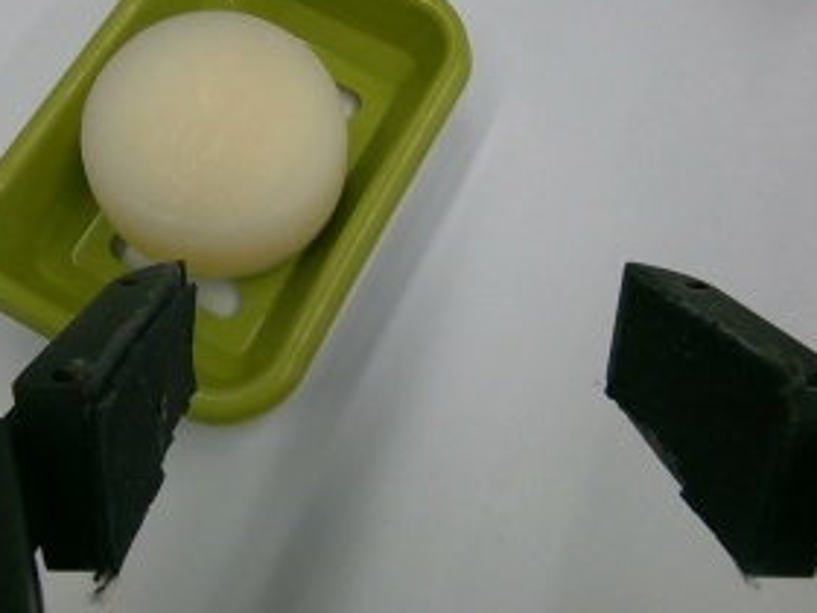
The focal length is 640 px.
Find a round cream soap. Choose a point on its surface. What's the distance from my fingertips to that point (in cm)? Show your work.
Where the fingertips would meet: at (401, 305), depth ≈ 11.4 cm
Round cream soap: at (214, 141), depth ≈ 15.0 cm
Ahead = object depth − fingertip depth = 15.0 − 11.4 = 3.6 cm
Right of the fingertips ≈ -4.1 cm
Down from the fingertips ≈ -3.6 cm
Distance = √(ahead² + right² + down²) = √(3.6² + (-4.1)² + (-3.6)²) = 6.5 cm
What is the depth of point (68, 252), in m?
0.179
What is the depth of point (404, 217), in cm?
19.8
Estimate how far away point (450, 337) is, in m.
0.189
